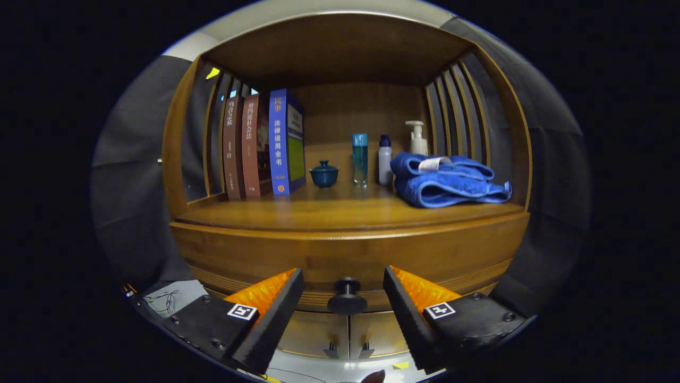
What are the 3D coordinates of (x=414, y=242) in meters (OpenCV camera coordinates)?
(0.065, 0.047, 0.147)

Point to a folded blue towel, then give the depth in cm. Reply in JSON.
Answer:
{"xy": [448, 181], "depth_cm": 19.7}

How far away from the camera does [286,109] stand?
0.306m

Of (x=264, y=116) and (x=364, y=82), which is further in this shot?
(x=364, y=82)

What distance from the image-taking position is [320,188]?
1.296 ft

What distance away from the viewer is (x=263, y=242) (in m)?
0.151

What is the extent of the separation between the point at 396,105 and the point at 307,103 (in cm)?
27.1

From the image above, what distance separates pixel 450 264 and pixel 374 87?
0.555 meters

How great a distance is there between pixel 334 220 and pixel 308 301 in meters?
0.111

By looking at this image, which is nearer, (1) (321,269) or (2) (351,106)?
(1) (321,269)

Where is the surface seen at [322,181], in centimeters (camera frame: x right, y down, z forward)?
(-4.8, -4.5, 38.7)

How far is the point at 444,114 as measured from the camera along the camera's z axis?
1.130 ft

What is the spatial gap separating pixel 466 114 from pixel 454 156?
0.129 metres

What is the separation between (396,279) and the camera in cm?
11.8

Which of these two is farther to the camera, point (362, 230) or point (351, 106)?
point (351, 106)

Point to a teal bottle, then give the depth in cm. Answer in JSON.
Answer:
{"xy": [359, 158], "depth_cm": 39.8}

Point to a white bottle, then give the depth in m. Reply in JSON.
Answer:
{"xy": [385, 161], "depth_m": 0.395}

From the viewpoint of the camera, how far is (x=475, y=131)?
0.258m

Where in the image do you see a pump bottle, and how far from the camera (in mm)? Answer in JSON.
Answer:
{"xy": [418, 136], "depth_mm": 380}

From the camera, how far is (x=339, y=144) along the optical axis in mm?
473

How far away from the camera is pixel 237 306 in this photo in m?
0.062

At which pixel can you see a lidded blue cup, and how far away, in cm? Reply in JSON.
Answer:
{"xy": [324, 174], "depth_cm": 37.8}

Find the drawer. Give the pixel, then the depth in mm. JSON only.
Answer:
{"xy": [329, 255], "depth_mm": 151}
